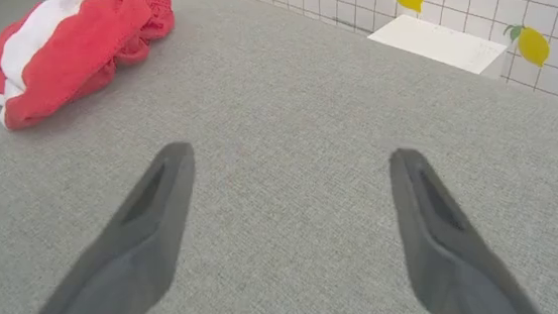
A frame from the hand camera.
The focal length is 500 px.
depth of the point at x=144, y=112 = 15 in
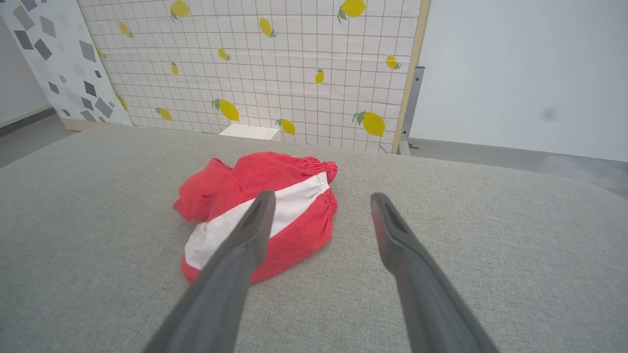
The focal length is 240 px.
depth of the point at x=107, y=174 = 14 in
